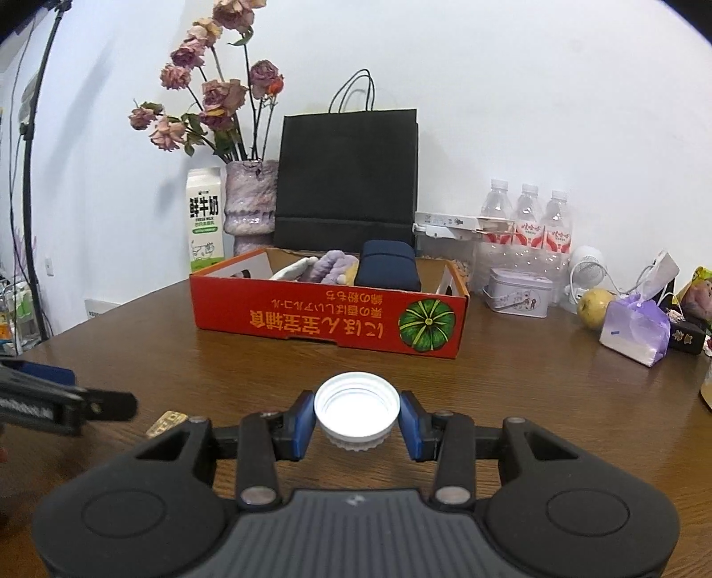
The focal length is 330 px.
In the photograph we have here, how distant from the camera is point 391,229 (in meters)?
0.534

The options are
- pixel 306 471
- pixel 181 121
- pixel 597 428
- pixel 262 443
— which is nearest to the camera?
pixel 262 443

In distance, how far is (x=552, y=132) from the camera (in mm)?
493

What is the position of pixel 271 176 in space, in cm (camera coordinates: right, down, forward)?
(-16.3, -27.6, 57.1)

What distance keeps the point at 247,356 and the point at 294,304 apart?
0.076 meters

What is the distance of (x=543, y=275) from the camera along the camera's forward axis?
547 millimetres

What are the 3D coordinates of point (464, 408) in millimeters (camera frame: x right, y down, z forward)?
(91, 74, 264)

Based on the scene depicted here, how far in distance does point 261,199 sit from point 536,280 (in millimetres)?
509

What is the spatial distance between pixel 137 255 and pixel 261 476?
1056mm

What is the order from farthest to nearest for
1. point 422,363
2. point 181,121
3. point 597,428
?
point 181,121, point 422,363, point 597,428

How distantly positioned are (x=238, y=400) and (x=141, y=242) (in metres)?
0.851

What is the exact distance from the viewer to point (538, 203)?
534 mm

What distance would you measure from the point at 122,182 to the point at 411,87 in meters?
0.885

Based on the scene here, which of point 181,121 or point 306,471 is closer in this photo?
point 306,471

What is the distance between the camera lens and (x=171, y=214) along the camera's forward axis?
2.527 feet

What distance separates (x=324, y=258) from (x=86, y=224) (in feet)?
3.539

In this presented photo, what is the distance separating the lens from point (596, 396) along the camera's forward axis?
0.891 ft

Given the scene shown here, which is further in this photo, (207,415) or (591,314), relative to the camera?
(591,314)

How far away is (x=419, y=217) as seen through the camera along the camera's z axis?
21.52 inches

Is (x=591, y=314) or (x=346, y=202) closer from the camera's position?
(x=591, y=314)

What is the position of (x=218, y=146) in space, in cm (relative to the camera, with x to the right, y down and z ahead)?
(-27.8, -35.0, 55.2)

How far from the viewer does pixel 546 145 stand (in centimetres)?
50.6

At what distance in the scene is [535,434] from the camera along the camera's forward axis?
0.079 meters
